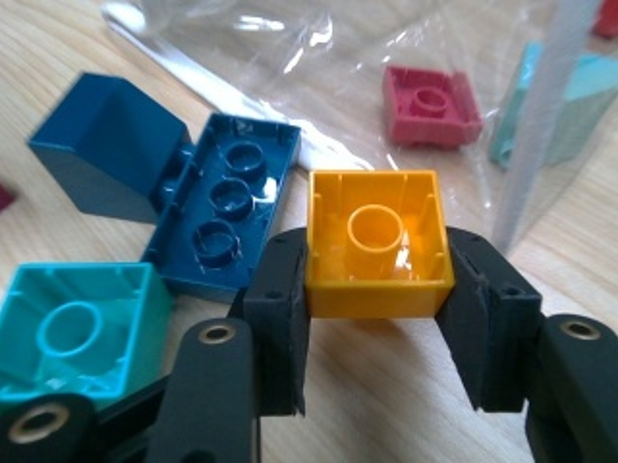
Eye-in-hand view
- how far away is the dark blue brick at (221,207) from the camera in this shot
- 5.0 in
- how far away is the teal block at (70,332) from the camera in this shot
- 4.1 in
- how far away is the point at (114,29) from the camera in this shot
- 7.6 in
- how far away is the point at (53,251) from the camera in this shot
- 5.3 in
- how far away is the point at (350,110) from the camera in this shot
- 6.5 in
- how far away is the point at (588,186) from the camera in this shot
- 5.7 in
